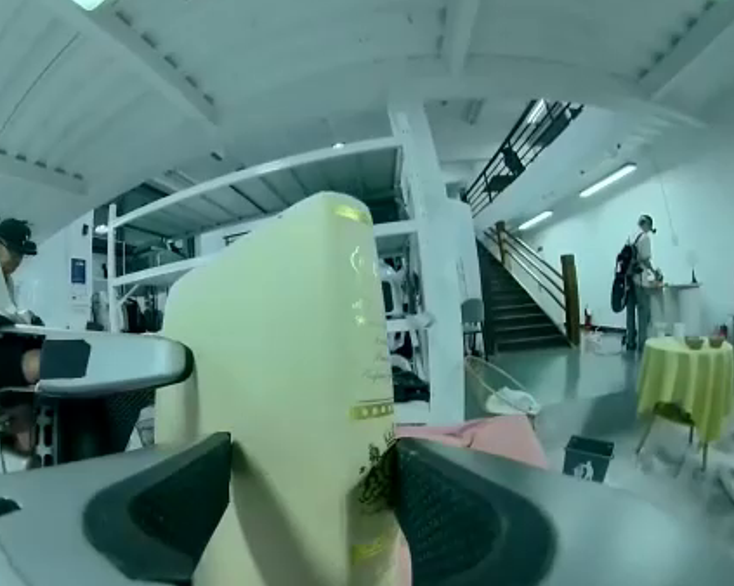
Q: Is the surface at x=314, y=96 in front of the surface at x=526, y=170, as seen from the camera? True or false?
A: True
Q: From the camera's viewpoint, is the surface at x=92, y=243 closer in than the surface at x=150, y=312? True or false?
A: True
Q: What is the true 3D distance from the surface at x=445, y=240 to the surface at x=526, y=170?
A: Roughly 333 cm
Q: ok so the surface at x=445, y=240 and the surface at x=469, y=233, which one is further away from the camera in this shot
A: The surface at x=469, y=233
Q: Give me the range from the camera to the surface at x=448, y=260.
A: Roughly 154 cm
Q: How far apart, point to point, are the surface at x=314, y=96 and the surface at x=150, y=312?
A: Roughly 581 cm
